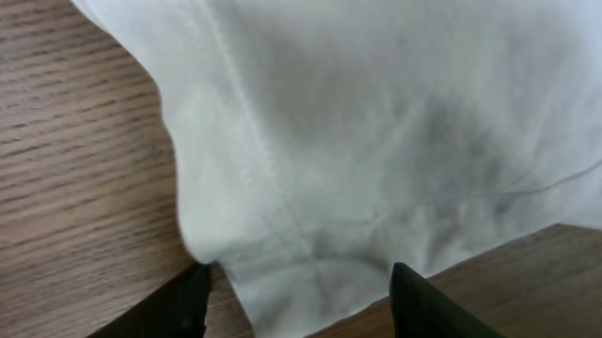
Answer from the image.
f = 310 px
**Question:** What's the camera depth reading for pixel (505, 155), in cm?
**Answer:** About 11.5 centimeters

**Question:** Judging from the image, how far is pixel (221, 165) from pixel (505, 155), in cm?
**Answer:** About 10.5 centimeters

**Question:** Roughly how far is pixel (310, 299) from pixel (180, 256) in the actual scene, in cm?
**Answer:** About 4.8 centimeters

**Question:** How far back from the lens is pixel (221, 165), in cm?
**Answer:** About 9.0 centimeters

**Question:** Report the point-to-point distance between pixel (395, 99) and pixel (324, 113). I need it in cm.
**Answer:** About 2.4 centimeters

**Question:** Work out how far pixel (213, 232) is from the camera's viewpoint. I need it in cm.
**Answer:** About 9.4 centimeters

